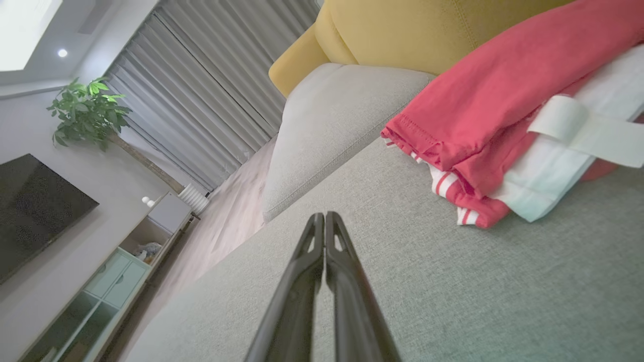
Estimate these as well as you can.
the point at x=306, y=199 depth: 0.41m
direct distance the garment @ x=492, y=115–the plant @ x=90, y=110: 3.58m
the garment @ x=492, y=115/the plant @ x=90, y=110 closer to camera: The garment
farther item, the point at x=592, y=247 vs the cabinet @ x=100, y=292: The cabinet @ x=100, y=292
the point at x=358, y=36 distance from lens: 1.03m
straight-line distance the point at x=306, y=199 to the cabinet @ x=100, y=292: 2.18m
